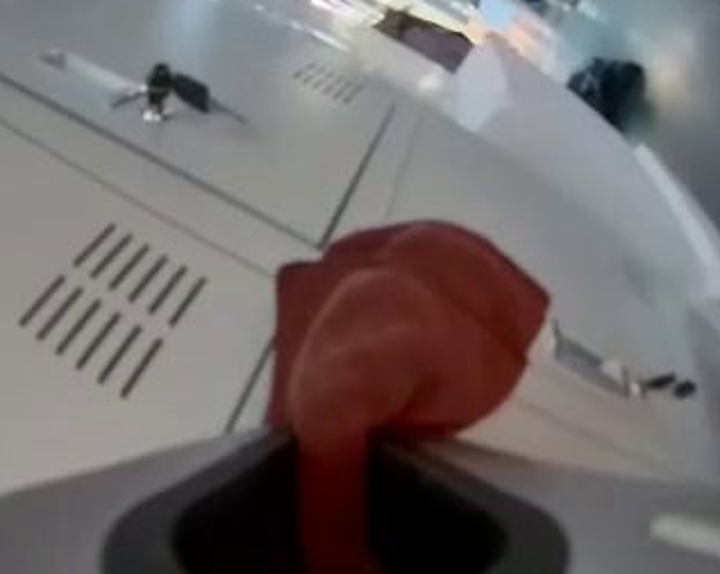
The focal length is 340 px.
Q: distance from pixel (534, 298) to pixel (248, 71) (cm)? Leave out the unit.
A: 29.2
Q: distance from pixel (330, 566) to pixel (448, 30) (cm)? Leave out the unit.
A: 243.9
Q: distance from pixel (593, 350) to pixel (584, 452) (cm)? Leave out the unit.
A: 9.5
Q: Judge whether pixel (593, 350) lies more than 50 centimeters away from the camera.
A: nope
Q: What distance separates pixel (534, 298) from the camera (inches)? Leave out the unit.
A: 5.0
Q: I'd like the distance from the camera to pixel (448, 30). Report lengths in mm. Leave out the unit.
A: 1777
